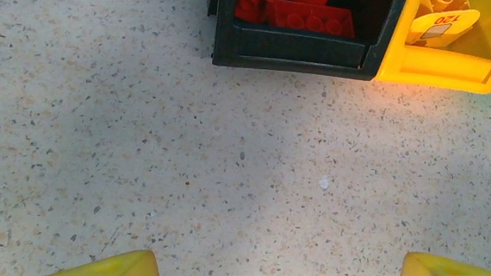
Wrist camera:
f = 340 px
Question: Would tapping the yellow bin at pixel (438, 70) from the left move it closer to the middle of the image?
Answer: no

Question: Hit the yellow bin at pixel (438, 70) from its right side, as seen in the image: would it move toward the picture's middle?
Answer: yes

